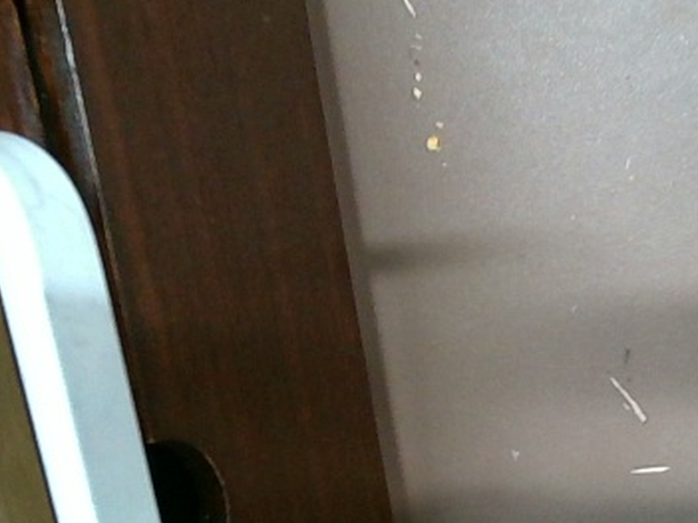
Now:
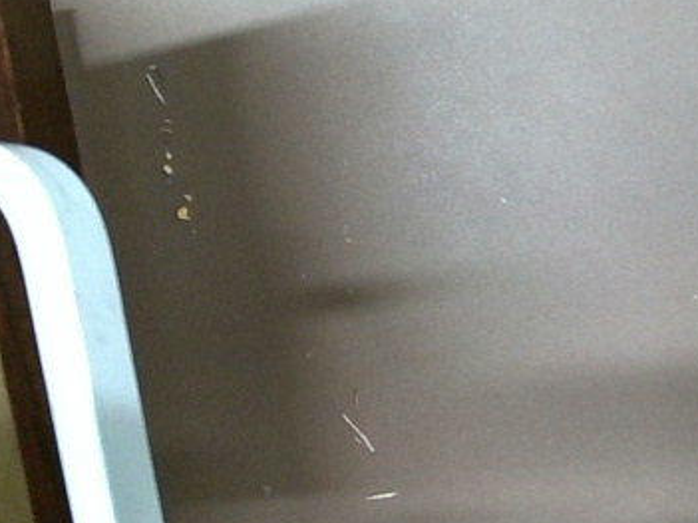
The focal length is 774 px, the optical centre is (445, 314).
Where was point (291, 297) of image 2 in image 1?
[556, 242]
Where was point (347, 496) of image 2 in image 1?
[607, 467]
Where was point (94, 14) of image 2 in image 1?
out of view
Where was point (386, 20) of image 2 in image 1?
out of view
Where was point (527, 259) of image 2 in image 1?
out of view
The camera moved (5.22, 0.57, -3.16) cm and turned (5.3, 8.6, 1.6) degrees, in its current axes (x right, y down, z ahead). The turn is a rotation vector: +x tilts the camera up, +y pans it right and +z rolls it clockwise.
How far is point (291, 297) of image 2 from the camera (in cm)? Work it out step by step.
Same point in image 1: (556, 242)
Lens distortion: small
With the camera's turn undone = (556, 242) rotated by (-5.3, -8.6, -1.6) degrees = (438, 313)
Parallax in x = 438 − 291 = 147 px
Pixels from centre = 438 − 445 = -7 px
Depth = (focal length × move right − pixels from centre × move ahead) / parallax = (774 × 5.22 − (-7) × (-3.16)) / 147 = (4040.28 − 22.12) / 147 = 4018.16 / 147 = 27.3 cm
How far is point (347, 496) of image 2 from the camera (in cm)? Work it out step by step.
Same point in image 1: (607, 467)
Lens distortion: small
With the camera's turn undone = (607, 467) rotated by (-5.3, -8.6, -1.6) degrees = (496, 536)
Parallax in x = 496 − 347 = 149 px
Pixels from centre = 496 − 445 = 51 px
Depth = (focal length × move right − pixels from centre × move ahead) / parallax = (774 × 5.22 − 51 × (-3.16)) / 149 = (4040.28 − (-161.16)) / 149 = 4201.44 / 149 = 28.2 cm
